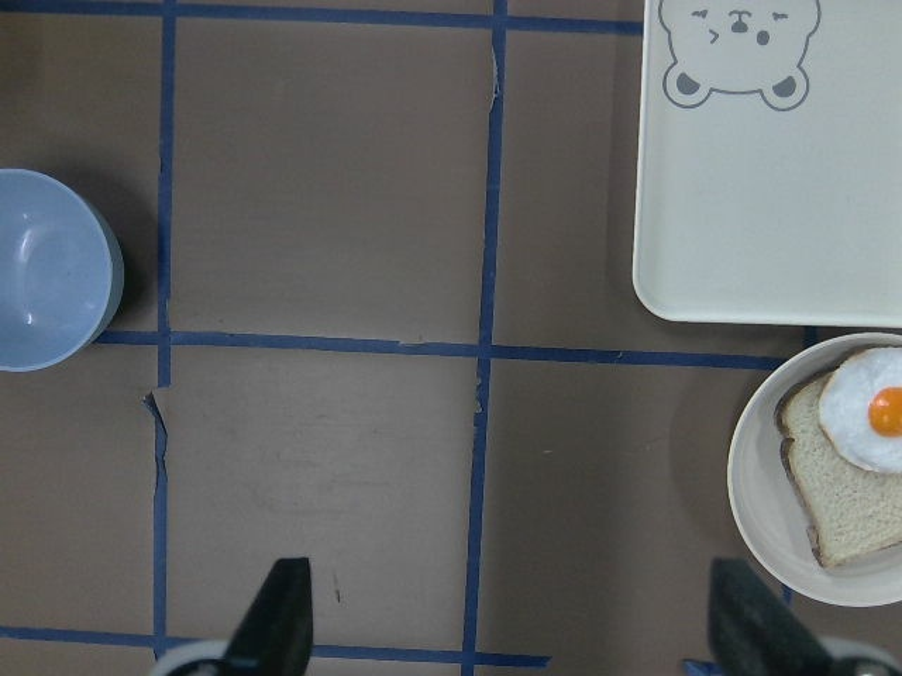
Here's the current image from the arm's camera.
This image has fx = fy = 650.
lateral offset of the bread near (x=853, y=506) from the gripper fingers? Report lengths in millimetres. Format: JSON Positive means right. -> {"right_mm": 274}
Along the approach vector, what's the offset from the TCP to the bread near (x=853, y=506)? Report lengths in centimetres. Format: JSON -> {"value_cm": 30.6}
